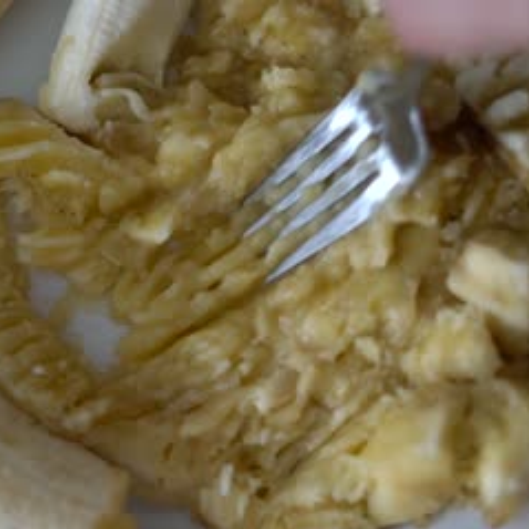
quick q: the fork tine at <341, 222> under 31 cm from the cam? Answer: no
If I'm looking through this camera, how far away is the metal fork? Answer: 39.1 cm
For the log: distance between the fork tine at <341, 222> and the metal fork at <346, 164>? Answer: 1.4 cm
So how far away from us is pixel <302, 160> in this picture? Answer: 39.8 cm
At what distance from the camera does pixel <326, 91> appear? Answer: 41.8 cm
